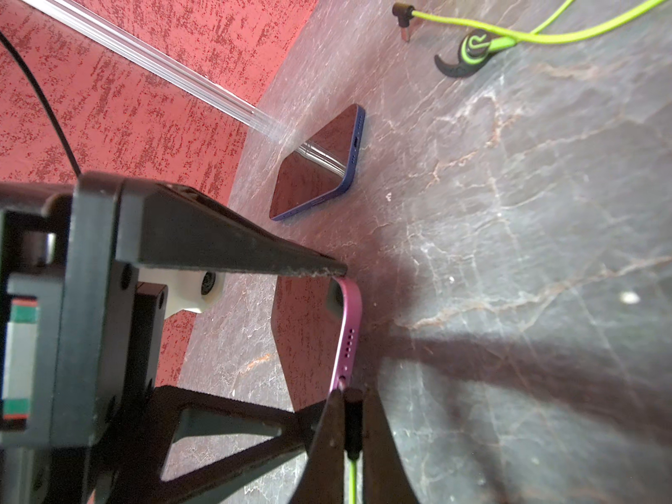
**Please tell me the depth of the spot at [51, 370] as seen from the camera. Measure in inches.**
3.0

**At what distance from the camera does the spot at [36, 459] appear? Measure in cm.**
8.4

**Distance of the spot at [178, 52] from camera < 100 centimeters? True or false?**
true

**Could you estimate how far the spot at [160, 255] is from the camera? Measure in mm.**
80

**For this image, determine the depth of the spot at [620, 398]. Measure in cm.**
6.8

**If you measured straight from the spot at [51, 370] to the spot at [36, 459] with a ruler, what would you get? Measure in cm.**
3.1

